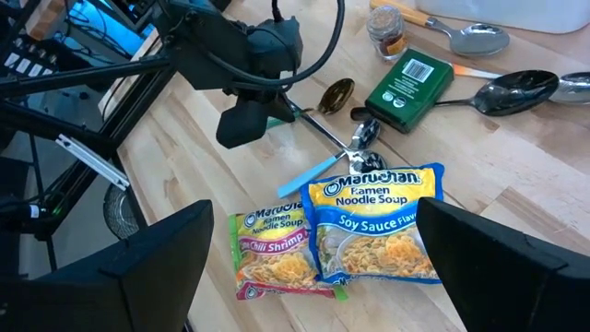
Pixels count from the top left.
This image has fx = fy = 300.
Input: Is the green box at pixel 411,83 more than 10 cm distant from the gripper fingertips along a straight line? Format: JSON
Output: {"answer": true}
Input: The spice jar at pixel 385,27 stays where it is. Does the green box at pixel 411,83 need to move up or down in the image to get there? Format: JSON
Output: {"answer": "up"}
Input: With the gripper not moving, is it right or left that the spice jar at pixel 385,27 must go in the image to align with it? Format: JSON
Output: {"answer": "left"}
Input: Would advancing the gripper 20 cm along its pointing direction leave the fingertips short of the point level with the spice jar at pixel 385,27? Format: JSON
Output: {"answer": true}
